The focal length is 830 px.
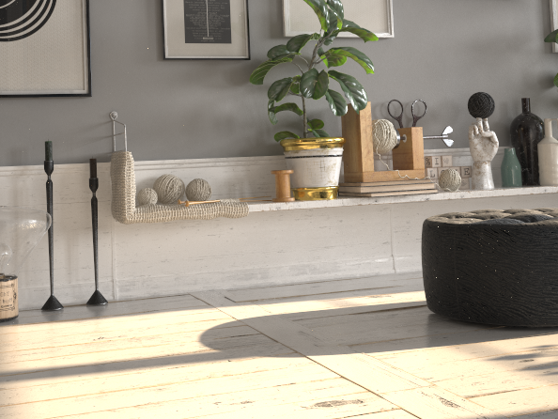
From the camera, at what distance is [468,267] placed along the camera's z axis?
2.77 m

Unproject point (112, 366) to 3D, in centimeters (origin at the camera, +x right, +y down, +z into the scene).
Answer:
(-48, 45, 246)

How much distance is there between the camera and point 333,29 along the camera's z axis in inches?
144

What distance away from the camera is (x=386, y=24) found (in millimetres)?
4090

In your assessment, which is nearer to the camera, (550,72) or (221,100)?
(221,100)

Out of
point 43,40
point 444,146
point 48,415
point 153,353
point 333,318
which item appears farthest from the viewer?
point 444,146

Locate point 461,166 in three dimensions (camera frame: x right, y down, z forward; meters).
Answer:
(0.91, -0.22, 4.17)

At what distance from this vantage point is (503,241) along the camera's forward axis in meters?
2.70

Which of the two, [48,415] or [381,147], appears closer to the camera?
[48,415]

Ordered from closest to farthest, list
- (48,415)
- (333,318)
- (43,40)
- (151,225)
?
(48,415)
(333,318)
(43,40)
(151,225)

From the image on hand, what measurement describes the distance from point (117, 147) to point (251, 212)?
27.2 inches

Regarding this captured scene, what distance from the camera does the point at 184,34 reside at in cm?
373

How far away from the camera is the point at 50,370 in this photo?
2445 mm

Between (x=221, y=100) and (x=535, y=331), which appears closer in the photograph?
(x=535, y=331)

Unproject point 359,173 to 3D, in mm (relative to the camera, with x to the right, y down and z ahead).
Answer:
(369, -168, 3836)

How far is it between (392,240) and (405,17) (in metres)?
1.13

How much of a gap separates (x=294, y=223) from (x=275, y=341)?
51.8 inches

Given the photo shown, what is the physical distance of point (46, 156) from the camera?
11.2ft

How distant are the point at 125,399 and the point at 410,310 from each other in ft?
4.48

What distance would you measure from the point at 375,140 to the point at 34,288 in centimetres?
164

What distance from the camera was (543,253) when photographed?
267 cm

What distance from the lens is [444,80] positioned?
424cm

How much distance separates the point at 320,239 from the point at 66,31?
1528mm
